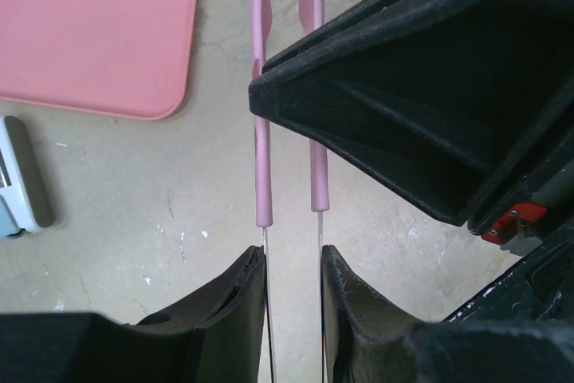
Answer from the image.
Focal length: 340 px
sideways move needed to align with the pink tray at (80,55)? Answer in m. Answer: left 0.209
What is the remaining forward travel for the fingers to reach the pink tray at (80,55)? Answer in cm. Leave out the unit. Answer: 22.9
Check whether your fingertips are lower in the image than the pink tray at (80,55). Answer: yes
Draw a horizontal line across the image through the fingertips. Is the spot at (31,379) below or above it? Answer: below
